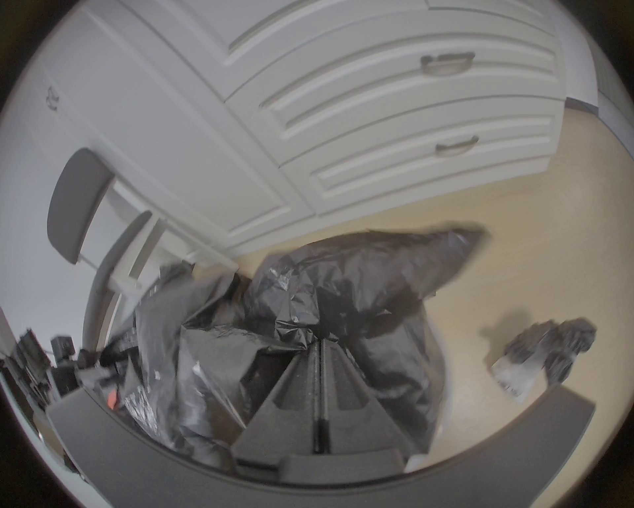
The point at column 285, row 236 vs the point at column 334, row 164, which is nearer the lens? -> The point at column 334, row 164 is closer.
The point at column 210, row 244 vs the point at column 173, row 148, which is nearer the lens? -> The point at column 173, row 148 is closer.
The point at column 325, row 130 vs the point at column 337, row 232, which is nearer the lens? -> The point at column 325, row 130 is closer.
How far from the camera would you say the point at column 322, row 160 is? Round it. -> Approximately 35 centimeters.
